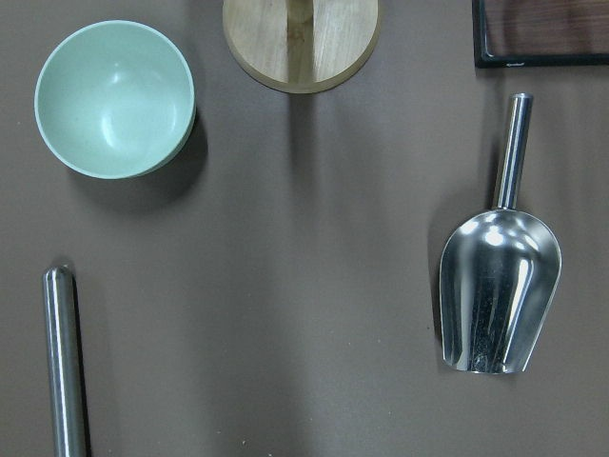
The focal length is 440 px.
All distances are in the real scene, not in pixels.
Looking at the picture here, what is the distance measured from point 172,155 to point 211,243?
87 mm

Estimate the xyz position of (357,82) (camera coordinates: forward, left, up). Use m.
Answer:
(0.412, -0.048, 0.135)

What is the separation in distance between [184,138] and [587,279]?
0.375 metres

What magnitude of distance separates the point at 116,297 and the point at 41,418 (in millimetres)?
130

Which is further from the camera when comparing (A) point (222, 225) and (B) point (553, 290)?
(A) point (222, 225)

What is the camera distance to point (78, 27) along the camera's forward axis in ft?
1.396

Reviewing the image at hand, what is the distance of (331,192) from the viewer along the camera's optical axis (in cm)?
40.6

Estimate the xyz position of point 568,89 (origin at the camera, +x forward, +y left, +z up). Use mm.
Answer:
(403, -242, 126)

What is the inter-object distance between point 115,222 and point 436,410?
339 mm

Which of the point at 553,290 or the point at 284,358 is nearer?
the point at 553,290

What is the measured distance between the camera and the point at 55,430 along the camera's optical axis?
382 millimetres

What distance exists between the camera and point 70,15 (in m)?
0.426

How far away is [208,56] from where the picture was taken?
1.373 feet

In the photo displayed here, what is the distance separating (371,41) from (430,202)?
0.158m

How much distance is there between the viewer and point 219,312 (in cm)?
40.3

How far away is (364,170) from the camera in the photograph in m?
0.406

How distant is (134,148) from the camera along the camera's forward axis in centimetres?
40.9

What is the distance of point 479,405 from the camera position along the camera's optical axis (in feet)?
1.278

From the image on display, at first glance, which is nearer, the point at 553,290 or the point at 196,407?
the point at 553,290

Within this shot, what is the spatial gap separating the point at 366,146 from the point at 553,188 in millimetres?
173

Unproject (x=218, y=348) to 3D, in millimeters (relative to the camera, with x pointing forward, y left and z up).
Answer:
(401, 79, -111)
